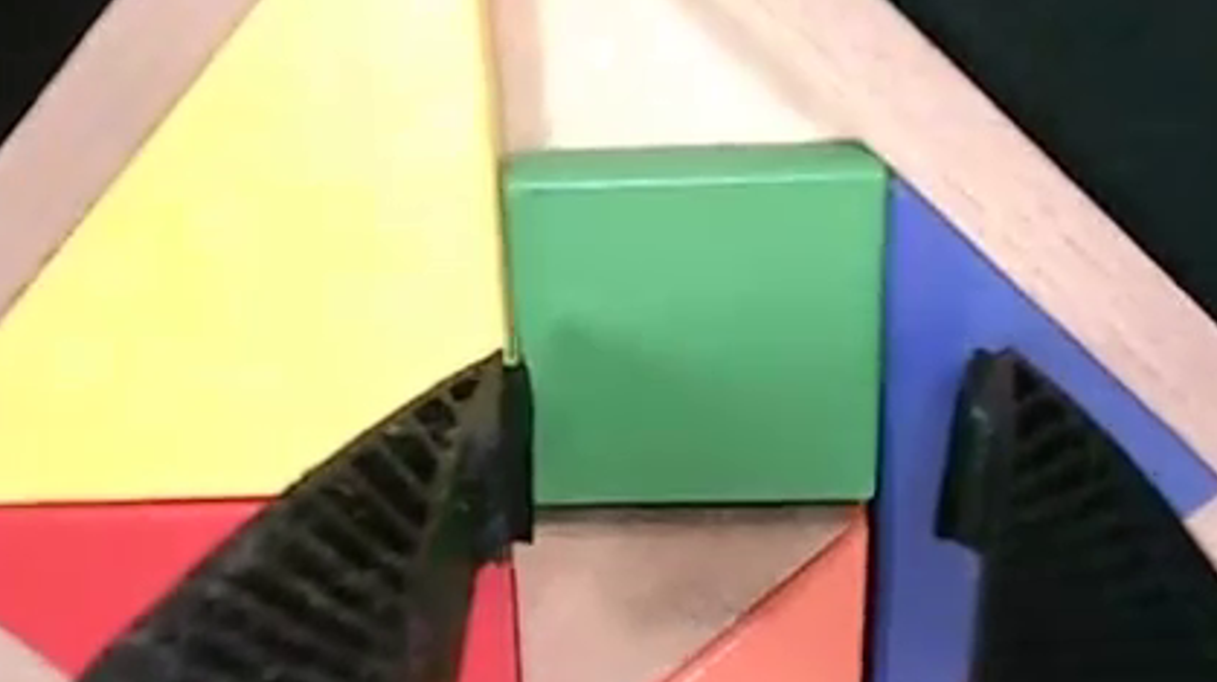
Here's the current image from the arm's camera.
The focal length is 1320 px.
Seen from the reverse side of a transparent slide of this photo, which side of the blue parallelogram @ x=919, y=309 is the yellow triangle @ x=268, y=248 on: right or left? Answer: right
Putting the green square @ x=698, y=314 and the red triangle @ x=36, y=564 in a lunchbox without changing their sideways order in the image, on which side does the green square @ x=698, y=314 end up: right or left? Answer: right
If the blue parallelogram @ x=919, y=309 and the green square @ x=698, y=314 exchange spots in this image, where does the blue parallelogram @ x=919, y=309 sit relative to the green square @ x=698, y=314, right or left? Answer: left
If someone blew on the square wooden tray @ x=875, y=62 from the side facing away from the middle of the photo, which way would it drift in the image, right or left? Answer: left
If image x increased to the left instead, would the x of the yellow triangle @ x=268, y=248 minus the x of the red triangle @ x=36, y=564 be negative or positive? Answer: negative
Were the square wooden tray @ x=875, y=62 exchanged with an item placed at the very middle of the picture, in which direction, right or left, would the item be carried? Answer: right
